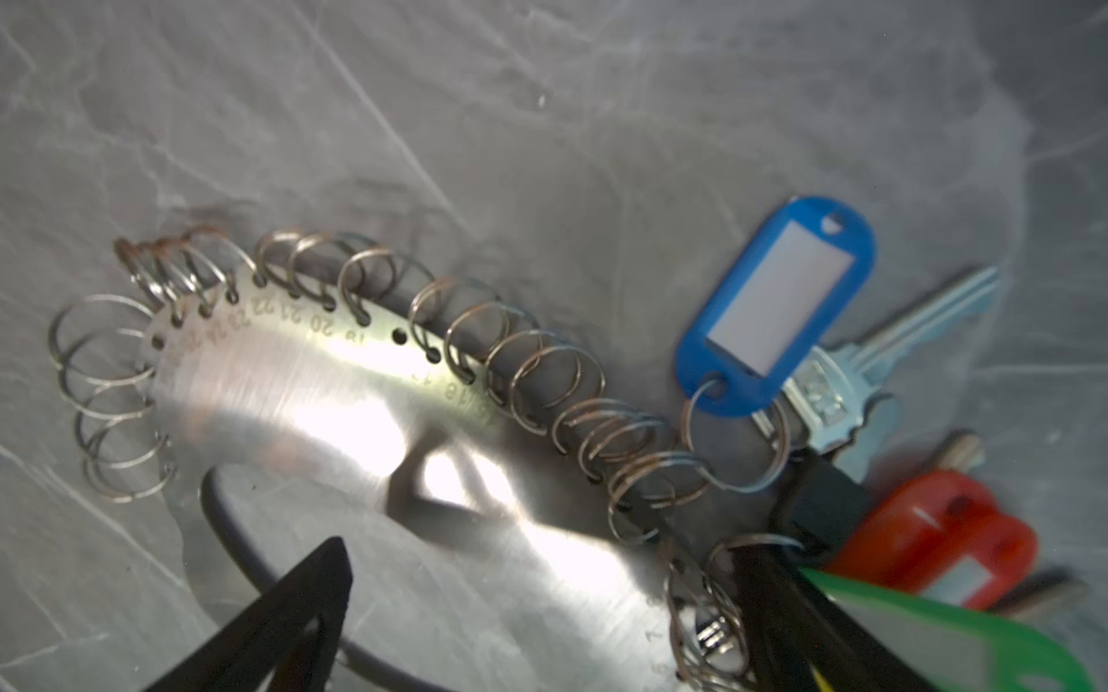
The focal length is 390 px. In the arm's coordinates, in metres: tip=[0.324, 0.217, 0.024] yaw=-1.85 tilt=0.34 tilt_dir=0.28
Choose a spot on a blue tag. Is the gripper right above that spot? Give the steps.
Blue tag: pixel (798, 275)
Spot straight below the gripper: (543, 528)
Offset right in the image ≈ 0.056 m
Offset up in the image ≈ 0.063 m
Image right, in the arm's axes = (cos(yaw), sin(yaw)) = (cos(-1.85), sin(-1.85)) = (-0.276, -0.961)
Image up, in the arm's axes = (-sin(yaw), cos(yaw)) = (0.961, -0.276)
Move = offset right × image right + offset up × image up = 0.056 × (-0.276, -0.961) + 0.063 × (0.961, -0.276) = (0.045, -0.071) m
New position = tip + move = (0.324, 0.217) + (0.045, -0.071) = (0.369, 0.146) m
Distance to move = √(0.045² + (-0.071)²) = 0.084 m
Lined up (within 0.02 m)? 0.084 ≥ 0.02, so no
